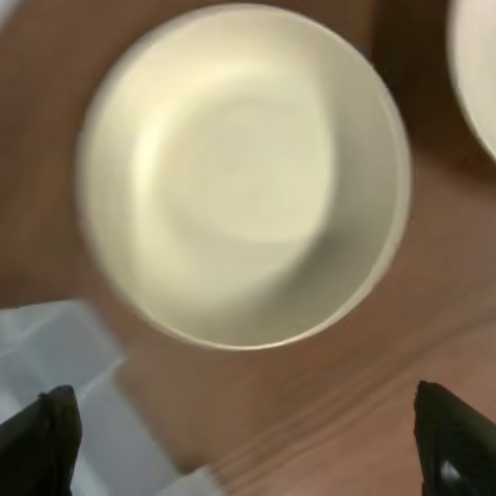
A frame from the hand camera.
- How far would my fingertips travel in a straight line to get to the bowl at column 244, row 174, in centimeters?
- 23.9 centimeters
